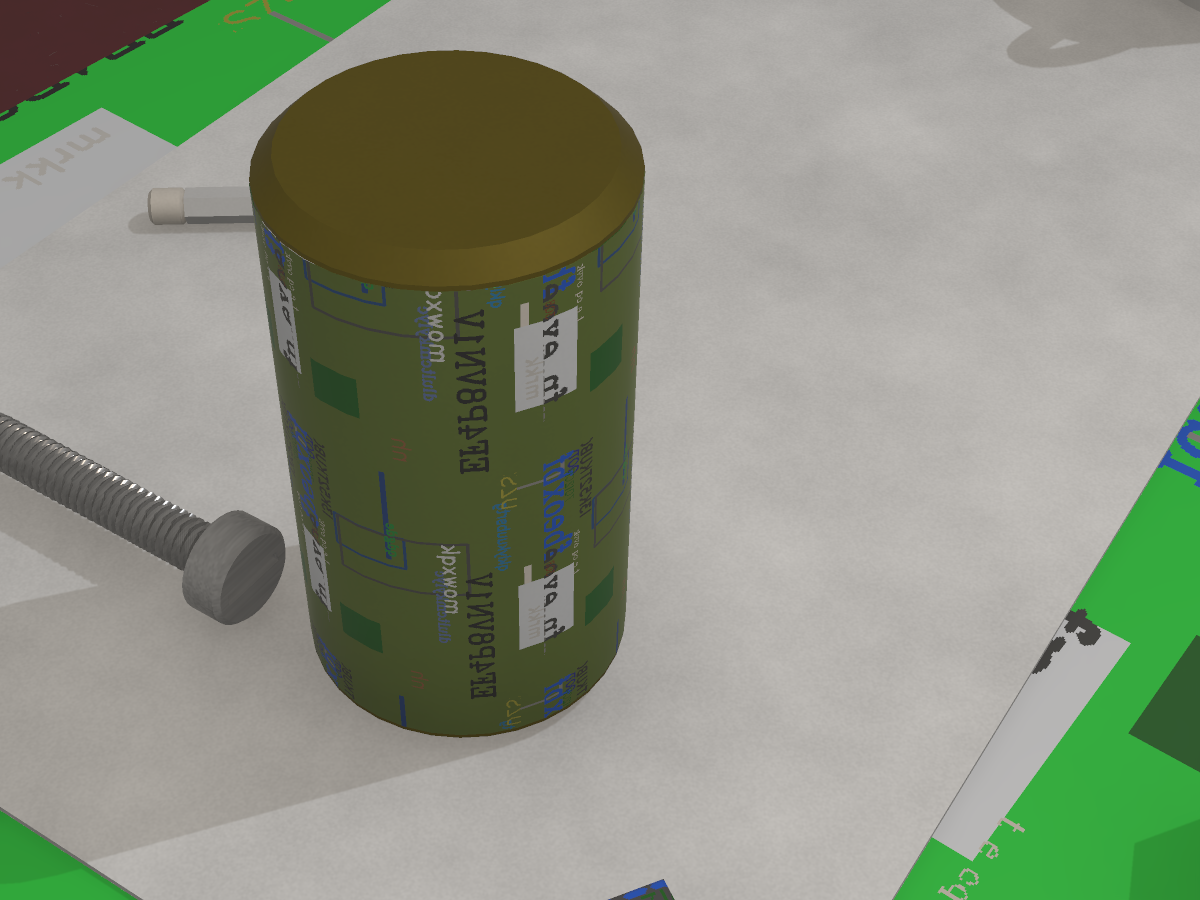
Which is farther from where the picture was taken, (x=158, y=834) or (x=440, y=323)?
(x=158, y=834)

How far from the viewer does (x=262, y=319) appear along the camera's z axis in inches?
17.96

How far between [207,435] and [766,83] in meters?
0.211

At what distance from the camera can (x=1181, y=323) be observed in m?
0.462

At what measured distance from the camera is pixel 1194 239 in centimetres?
48.8

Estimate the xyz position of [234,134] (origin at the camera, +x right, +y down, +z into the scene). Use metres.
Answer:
(-0.104, -0.090, 0.515)

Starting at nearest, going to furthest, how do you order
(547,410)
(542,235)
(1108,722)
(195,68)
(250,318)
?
(542,235) → (547,410) → (1108,722) → (250,318) → (195,68)

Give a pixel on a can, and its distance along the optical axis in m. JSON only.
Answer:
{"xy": [456, 379], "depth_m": 0.293}

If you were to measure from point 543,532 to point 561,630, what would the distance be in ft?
0.098

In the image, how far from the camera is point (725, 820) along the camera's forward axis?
350mm

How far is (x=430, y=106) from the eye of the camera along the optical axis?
0.308m

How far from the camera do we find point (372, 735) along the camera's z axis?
363mm

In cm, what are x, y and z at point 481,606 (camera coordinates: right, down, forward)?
(-2.2, 2.9, 33.2)

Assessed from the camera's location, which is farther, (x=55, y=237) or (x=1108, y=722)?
(x=55, y=237)

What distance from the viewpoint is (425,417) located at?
0.299 m

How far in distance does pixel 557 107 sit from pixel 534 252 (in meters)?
0.038

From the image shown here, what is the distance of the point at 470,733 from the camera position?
14.07 inches
